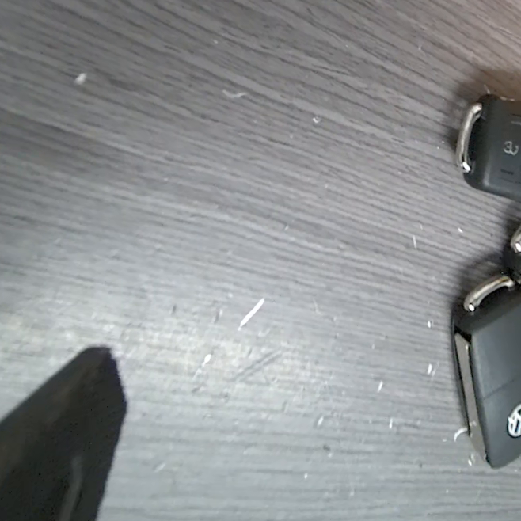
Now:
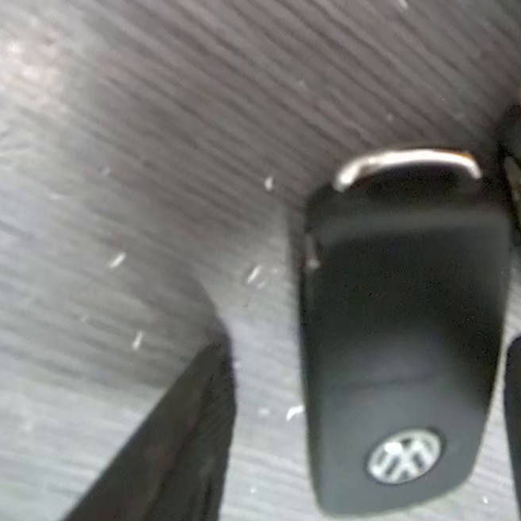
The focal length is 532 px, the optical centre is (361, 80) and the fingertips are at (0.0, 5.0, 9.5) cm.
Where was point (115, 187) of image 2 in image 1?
[376, 352]
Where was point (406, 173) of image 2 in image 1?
[488, 296]
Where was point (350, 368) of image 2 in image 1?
[488, 386]
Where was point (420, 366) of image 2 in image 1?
[513, 374]
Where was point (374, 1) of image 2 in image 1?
[451, 235]
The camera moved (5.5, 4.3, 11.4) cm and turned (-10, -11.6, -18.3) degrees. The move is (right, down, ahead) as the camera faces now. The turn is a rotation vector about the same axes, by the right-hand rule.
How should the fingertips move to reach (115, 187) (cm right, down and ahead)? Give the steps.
Same point in image 1: (376, 352)
Lens distortion: small
With the camera's turn undone = (376, 352) rotated by (10, 11.6, 18.3) degrees = (411, 255)
Disparity in x = 411 - 115 = 296 px
Pixels from centre = 411 - 361 = 50 px
Depth = (focal length × move right - pixels from centre × move ahead) / disparity = (532 × 5.5 - 50 × 11.4) / 296 = (2926 - 570) / 296 = 2356 / 296 = 8.0 cm
Right of the camera = (x - centre x) × depth / focal length = (115 - 361) × 8.0 / 532 = -3.7 cm
Down from the camera = (y - centre y) × depth / focal length = (187 - 80) × 8.0 / 532 = 1.6 cm
From the fingertips = (right, down, depth) - fingertips = (-3.7, 1.6, 8.0) - (0.0, 5.0, 9.5) = (-3.7, -3.4, -1.5) cm
Would the fingertips close on that exact spot? no
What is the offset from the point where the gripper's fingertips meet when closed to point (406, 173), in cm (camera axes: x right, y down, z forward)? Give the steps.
Same point in image 1: (488, 296)
Lens distortion: small
With the camera's turn undone = (488, 296) rotated by (10, 11.6, 18.3) degrees = (534, 249)
Disparity in x = 534 - 406 = 128 px
Pixels from centre = 534 - 361 = 173 px
Depth = (focal length × move right - pixels from centre × move ahead) / disparity = (532 × 5.5 - 173 × 11.4) / 128 = (2926 - 1972.2) / 128 = 953.8 / 128 = 7.5 cm
Right of the camera = (x - centre x) × depth / focal length = (406 - 361) × 7.5 / 532 = 0.6 cm
Down from the camera = (y - centre y) × depth / focal length = (173 - 80) × 7.5 / 532 = 1.3 cm
From the fingertips = (right, down, depth) - fingertips = (0.6, 1.3, 7.5) - (0.0, 5.0, 9.5) = (0.6, -3.7, -2.0) cm
Would the fingertips close on that exact spot? no
